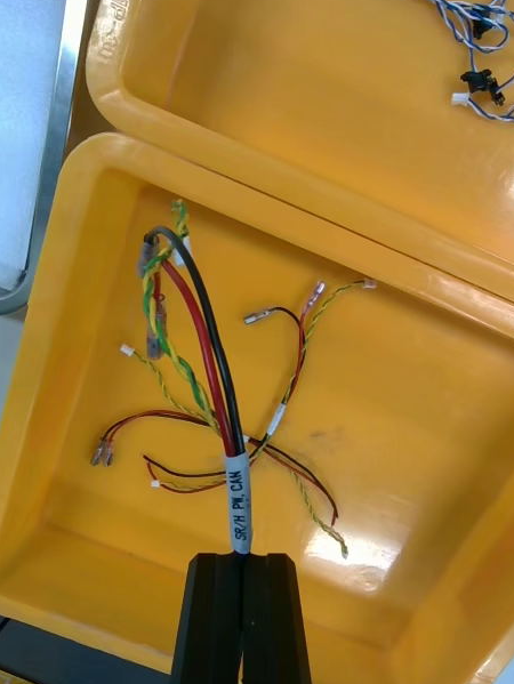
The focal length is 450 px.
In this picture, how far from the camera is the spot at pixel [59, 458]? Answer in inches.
12.5 in.
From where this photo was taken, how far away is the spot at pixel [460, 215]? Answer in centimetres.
26.1 cm.
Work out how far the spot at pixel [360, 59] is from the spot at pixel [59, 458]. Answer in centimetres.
31.5 cm.
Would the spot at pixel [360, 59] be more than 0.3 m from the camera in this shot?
No.
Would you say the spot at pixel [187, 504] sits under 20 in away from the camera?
Yes.
